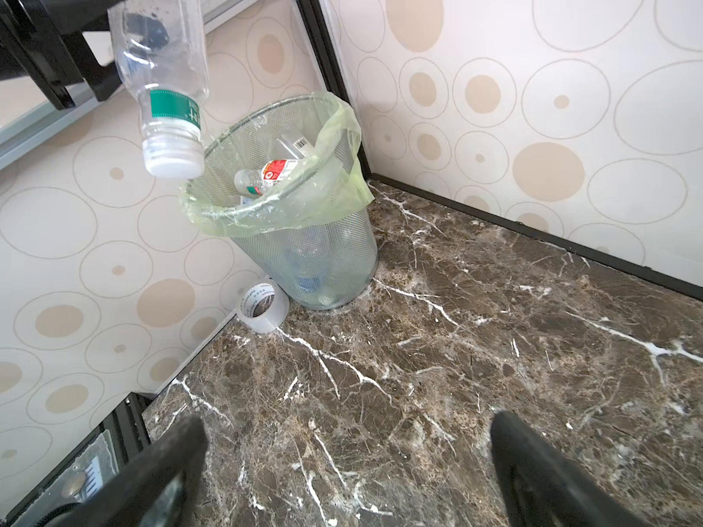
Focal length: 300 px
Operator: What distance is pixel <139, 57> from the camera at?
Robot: 0.203 meters
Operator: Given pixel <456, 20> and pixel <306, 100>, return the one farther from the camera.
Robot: Pixel <306, 100>
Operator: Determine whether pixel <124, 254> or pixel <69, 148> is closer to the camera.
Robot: Pixel <69, 148>
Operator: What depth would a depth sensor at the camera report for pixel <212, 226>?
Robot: 0.378 meters
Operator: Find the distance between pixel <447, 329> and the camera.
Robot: 0.487 meters
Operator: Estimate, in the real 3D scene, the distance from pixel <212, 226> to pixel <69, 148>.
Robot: 0.251 meters
